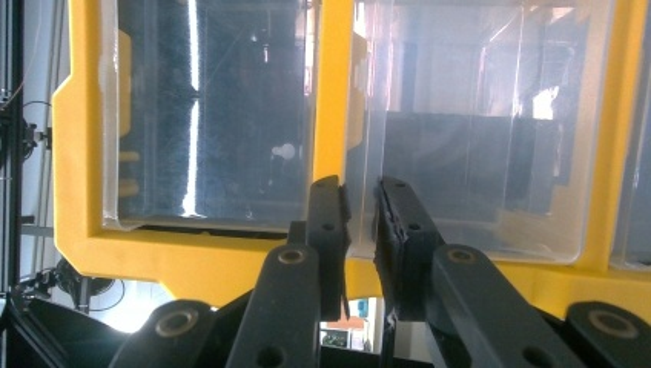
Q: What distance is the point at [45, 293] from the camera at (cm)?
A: Approximately 133.4cm.
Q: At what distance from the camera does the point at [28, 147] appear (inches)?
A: 43.7in.
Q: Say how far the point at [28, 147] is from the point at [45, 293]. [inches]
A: About 24.5in apart.
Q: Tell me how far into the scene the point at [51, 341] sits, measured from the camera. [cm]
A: I'd estimate 115.5cm.
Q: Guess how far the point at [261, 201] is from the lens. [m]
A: It's about 0.118m away.
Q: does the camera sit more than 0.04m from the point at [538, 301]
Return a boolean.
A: true
